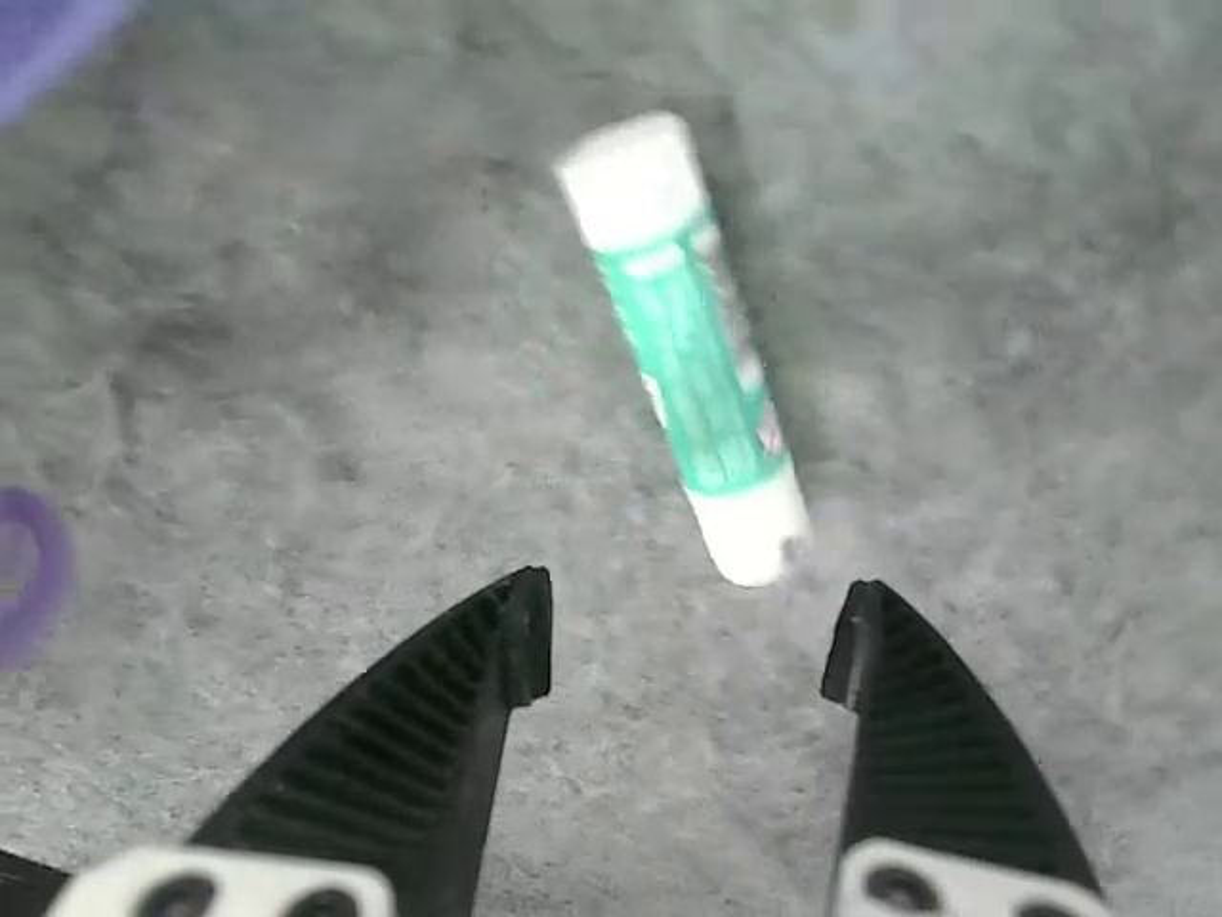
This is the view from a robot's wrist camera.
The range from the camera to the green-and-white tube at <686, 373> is 145 mm.
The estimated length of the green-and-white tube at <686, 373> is 92 mm.
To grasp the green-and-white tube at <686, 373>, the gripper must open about 20 mm.
